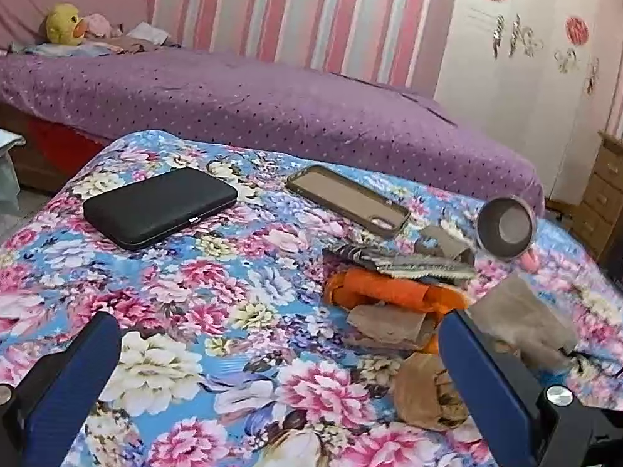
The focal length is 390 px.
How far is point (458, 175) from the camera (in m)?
1.062
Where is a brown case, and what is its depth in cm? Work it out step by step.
Location: (346, 199)
Edge pixels: (295, 172), (404, 228)
Apparent span = sqrt((404 - 295)^2 + (228 - 172)^2) = 123 px
Physical span ≈ 15.5 cm
Depth = focal length * physical span / apparent span = 390 * 15.5 / 123 = 49.1 cm
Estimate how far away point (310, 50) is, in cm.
279.6
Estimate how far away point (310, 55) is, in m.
2.813
